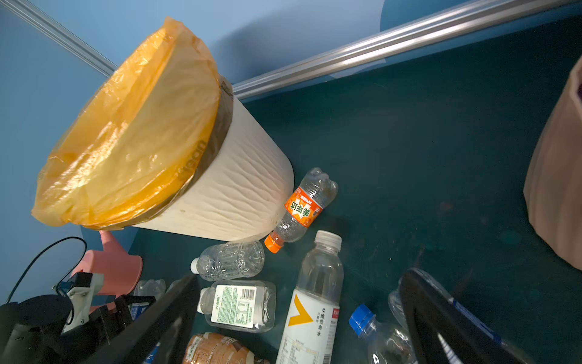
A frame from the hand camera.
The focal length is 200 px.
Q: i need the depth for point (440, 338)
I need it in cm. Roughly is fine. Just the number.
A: 7
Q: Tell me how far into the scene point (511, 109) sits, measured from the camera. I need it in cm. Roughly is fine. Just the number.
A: 30
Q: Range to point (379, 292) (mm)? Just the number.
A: 286
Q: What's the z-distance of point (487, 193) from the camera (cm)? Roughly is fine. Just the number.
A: 27
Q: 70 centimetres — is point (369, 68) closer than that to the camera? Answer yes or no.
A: Yes
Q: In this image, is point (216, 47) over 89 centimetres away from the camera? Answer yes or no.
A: No
